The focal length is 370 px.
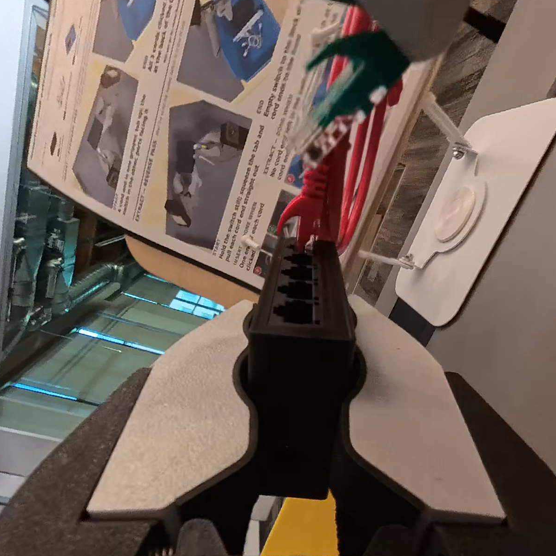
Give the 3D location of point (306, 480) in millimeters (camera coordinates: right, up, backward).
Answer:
(8, -55, -95)

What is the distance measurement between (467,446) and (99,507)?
69mm

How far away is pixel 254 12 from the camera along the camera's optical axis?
1.130ft

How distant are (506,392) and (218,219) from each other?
291 millimetres

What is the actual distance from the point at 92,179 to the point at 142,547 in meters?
0.44

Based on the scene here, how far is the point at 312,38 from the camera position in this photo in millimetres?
329

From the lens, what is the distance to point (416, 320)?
1.413 ft

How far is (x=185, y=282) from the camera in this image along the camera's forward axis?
1.299 ft

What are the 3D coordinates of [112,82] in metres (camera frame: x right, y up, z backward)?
(-0.159, 0.187, -0.407)

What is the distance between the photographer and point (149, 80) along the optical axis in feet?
1.26

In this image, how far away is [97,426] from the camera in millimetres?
76

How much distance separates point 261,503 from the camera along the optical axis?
315.0 cm

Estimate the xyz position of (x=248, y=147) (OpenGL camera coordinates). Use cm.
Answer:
(-2.5, 11.4, -35.9)

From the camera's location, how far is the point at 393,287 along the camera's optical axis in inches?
20.79

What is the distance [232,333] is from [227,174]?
0.28 meters

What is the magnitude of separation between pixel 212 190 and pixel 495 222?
0.884ft

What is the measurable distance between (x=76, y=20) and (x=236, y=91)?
22.1cm

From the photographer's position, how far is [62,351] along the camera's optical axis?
16.038ft
